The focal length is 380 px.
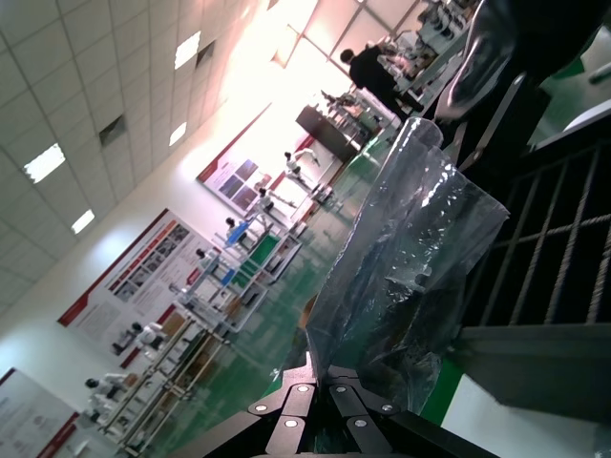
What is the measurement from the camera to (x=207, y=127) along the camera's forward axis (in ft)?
30.943

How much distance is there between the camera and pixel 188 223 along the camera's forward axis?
28.568 ft

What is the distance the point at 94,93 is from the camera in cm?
487.6

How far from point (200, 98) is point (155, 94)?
186.5cm

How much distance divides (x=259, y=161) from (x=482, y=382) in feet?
31.032

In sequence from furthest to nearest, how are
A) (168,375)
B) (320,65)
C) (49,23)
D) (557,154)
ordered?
(320,65), (168,375), (49,23), (557,154)

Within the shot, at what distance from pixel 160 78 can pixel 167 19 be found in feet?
3.911

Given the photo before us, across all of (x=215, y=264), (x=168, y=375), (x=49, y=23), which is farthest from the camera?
(x=215, y=264)

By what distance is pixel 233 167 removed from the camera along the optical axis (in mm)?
9387

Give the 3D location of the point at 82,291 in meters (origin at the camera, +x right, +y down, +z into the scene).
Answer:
(-4.557, 1.323, 7.677)

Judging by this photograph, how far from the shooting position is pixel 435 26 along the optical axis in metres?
4.040

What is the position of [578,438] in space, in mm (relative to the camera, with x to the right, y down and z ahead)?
(283, 218, 383)

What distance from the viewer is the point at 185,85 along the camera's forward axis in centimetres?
706.0

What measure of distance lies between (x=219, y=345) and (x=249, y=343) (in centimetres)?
141.3

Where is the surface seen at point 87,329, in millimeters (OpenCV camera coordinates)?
(-4387, 2079, 7551)

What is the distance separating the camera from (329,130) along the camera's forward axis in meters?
9.031

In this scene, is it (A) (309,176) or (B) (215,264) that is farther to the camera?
(A) (309,176)

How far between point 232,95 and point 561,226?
10.237 m

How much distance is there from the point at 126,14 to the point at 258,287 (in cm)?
498.1

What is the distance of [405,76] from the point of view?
519.4cm

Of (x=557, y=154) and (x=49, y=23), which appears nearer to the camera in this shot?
(x=557, y=154)

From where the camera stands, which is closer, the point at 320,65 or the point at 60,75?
the point at 60,75

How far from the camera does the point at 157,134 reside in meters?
7.520
